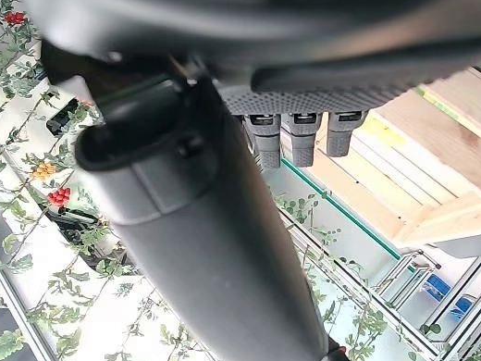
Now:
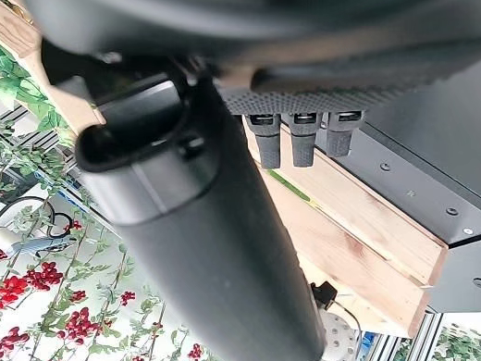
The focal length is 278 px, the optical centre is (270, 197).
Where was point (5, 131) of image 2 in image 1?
hidden
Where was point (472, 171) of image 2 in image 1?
out of view
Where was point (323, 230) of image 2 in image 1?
[435, 122]
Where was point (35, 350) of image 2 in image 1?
hidden
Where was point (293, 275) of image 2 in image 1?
on the gripper
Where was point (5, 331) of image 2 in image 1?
hidden
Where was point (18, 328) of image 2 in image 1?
hidden
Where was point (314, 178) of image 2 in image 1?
hidden
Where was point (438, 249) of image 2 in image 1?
out of view
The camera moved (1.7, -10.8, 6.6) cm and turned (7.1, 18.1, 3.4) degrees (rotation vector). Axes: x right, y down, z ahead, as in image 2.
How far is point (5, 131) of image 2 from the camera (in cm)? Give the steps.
Match in image 1: hidden, so can't triangulate
Estimated depth ≈ 114.9 cm
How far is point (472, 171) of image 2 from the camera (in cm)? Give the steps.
Match in image 1: out of view, so can't triangulate
Estimated depth ≈ 36.8 cm
